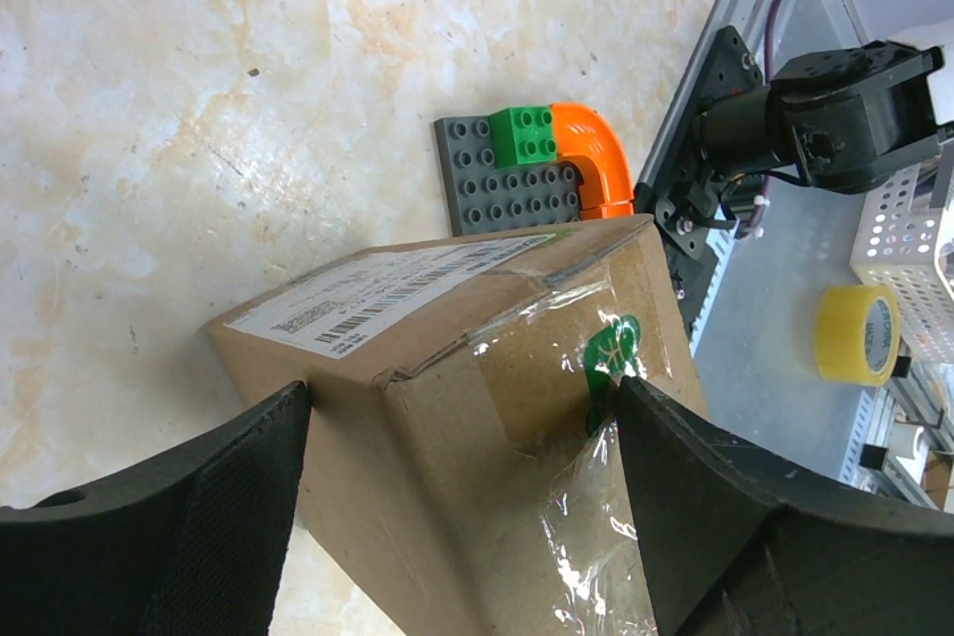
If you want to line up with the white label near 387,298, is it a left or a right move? Left, judging by the image.
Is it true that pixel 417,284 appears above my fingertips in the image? Yes.
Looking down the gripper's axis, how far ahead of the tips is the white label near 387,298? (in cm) Looks like 3.1 cm.
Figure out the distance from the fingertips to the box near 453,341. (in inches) The gap is 1.3 in.
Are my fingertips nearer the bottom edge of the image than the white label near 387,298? Yes.
